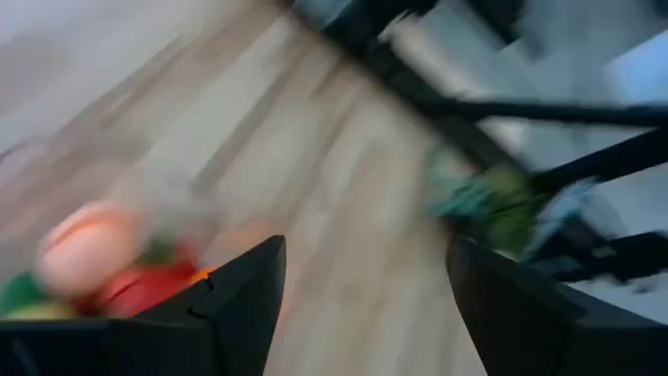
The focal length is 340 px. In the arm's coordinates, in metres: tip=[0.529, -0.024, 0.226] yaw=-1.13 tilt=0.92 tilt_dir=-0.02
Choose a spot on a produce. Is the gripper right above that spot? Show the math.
Produce: at (99, 265)
Where the gripper would land: (221, 310)
Gap right in the image ≈ -0.086 m
Gap up in the image ≈ 0.017 m
Image right, in the arm's axes = (cos(yaw), sin(yaw)) = (cos(-1.13), sin(-1.13)) = (0.427, -0.904)
Image up, in the arm's axes = (-sin(yaw), cos(yaw)) = (0.904, 0.427)
Move = gap right * image right + gap up * image up = -0.086 * (0.427, -0.904) + 0.017 * (0.904, 0.427) = (-0.021, 0.085) m
New position = tip + move = (0.529, -0.024) + (-0.021, 0.085) = (0.508, 0.061) m
Distance to move = sqrt((-0.021)^2 + 0.085^2) = 0.088 m
Lined up (within 0.02 m)? 0.088 >= 0.02, so no
